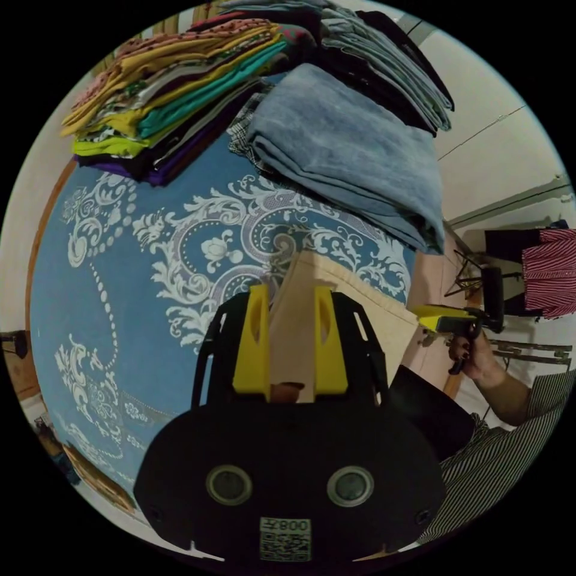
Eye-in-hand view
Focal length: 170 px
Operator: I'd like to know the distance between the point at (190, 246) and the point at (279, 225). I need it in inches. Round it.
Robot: approx. 7 inches
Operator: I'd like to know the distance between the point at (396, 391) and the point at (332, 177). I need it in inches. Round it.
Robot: approx. 22 inches
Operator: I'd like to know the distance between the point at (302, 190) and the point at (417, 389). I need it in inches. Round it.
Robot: approx. 24 inches
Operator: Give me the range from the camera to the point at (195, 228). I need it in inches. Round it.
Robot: approx. 12 inches
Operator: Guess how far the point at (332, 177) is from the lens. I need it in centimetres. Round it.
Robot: approx. 26 centimetres
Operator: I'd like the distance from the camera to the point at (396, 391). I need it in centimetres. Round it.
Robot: approx. 37 centimetres
